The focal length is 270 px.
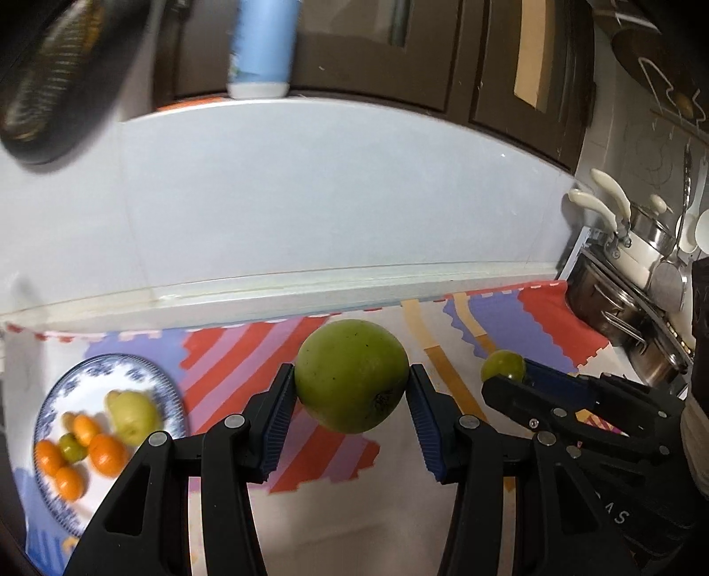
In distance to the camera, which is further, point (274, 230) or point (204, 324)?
point (204, 324)

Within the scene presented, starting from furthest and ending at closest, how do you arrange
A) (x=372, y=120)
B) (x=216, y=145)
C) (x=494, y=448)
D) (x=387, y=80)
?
(x=387, y=80) → (x=372, y=120) → (x=216, y=145) → (x=494, y=448)

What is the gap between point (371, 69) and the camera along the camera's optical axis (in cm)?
23.0

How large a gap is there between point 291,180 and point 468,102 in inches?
10.87

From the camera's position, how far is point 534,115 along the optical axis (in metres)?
0.304

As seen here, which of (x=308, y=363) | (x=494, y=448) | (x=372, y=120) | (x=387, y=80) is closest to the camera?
(x=494, y=448)

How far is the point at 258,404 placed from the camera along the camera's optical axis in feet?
0.284

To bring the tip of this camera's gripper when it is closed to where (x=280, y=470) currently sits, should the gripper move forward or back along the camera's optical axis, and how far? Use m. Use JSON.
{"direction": "forward", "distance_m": 0.057}

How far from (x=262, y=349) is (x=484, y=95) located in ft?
1.483

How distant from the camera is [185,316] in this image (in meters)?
0.272

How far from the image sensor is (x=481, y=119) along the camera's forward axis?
0.298m

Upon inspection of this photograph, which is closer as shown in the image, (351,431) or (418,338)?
(351,431)

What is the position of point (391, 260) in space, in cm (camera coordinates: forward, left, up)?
(33.6, -4.9, 5.1)

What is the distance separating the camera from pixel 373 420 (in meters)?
0.101

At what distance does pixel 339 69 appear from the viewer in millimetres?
223

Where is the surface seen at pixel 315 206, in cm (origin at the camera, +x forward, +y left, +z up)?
(26.0, 3.6, 9.5)

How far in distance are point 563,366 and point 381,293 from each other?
30.5 centimetres

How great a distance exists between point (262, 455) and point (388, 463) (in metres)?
0.176

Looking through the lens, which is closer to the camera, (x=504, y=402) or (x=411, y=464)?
(x=504, y=402)

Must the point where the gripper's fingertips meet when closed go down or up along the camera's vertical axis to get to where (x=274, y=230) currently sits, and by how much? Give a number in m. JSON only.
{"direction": "up", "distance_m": 0.107}

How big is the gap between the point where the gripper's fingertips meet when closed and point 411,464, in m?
0.141

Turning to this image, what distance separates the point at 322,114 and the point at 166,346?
292mm

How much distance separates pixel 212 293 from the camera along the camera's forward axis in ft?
0.921

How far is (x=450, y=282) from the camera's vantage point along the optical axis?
37.1 centimetres

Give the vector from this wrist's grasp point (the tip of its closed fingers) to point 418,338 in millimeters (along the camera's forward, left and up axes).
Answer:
(198, -84, -11)

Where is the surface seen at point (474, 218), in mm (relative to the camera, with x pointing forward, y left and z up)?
(329, -166, 112)

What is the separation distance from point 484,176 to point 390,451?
0.329m
